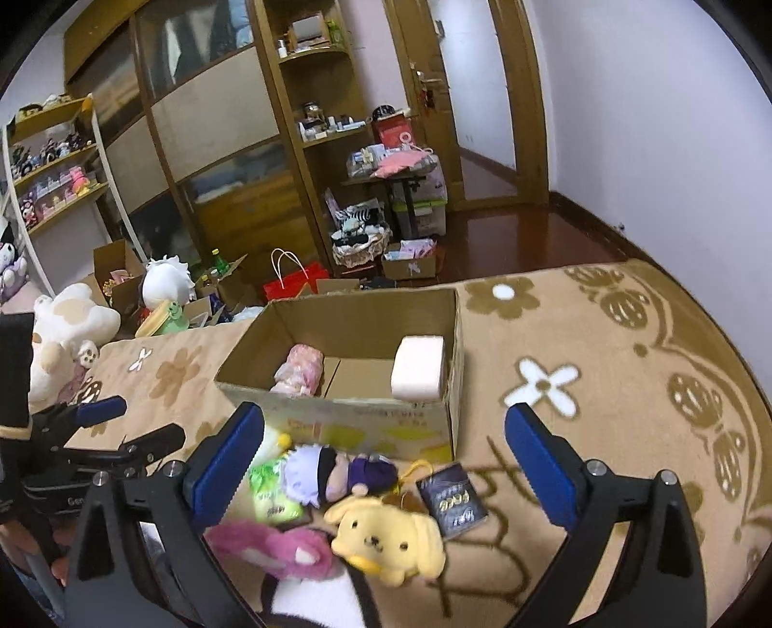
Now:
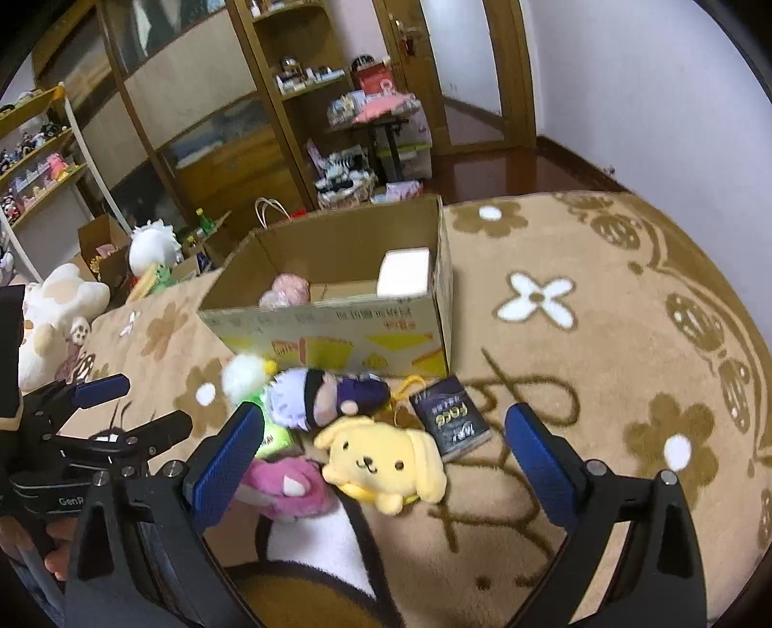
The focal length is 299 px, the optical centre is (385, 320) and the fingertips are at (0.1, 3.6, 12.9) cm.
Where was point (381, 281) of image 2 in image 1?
[395, 371]
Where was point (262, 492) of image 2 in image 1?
[273, 559]
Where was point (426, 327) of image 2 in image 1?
[437, 426]
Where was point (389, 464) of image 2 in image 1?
[394, 544]
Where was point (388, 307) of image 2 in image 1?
[403, 410]
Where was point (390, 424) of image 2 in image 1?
[396, 507]
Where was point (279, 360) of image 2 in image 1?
[293, 433]
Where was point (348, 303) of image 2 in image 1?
[365, 403]
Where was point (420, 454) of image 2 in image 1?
[422, 536]
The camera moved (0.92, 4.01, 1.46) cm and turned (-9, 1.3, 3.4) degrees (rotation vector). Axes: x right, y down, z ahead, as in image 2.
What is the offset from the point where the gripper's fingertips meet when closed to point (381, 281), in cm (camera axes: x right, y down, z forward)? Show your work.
Match in image 1: (395, 371)
Lens distortion: small
With the camera's turn undone = (395, 371) rotated by (9, -1.3, -3.4) degrees = (390, 323)
Disparity in y = 323 - 281 = 42 px
Pixels from centre = 323 - 320 = 3 px
Depth = (focal length * move down - pixels from centre * move ahead) / disparity = (299 * 4.01 - 3 * 1.46) / 42 = (1198.99 - 4.38) / 42 = 1194.61 / 42 = 28.4 cm
Right of the camera = (x - centre x) * depth / focal length = (381 - 385) * 28.4 / 299 = -0.4 cm
Down from the camera = (y - centre y) * depth / focal length = (281 - 320) * 28.4 / 299 = -3.7 cm
Offset = (right, down, depth) - fingertips = (-0.4, -3.7, 28.4) - (0.1, 3.6, 12.9) = (-0.5, -7.3, 15.5) cm
Is that point where the fingertips would close? no
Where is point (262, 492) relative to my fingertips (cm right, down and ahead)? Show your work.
Match in image 1: (273, 559)
Lens distortion: too large to triangulate
Estimated depth ~ 18.5 cm
Right of the camera ~ -9.3 cm
Down from the camera ~ 13.0 cm
Offset = (right, down, depth) - fingertips = (-9.3, 13.0, 18.5) - (0.1, 3.6, 12.9) = (-9.4, 9.4, 5.6) cm
Is that point where the fingertips would close? no
